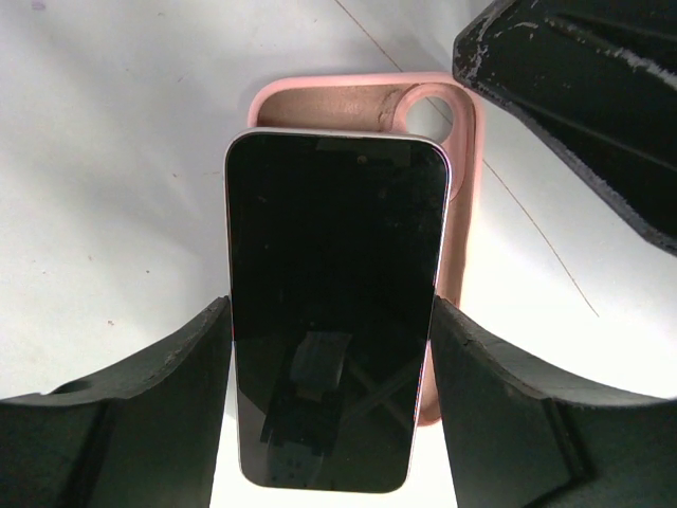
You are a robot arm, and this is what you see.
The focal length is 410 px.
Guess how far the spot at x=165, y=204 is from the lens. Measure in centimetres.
about 14.8 cm

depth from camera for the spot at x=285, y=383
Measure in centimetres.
about 14.6 cm

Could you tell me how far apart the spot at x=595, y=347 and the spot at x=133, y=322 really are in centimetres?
about 20.2 cm

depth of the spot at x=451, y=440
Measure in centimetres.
about 11.4 cm

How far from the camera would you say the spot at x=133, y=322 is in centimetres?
about 17.2 cm

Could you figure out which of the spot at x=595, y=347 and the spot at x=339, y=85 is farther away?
the spot at x=595, y=347

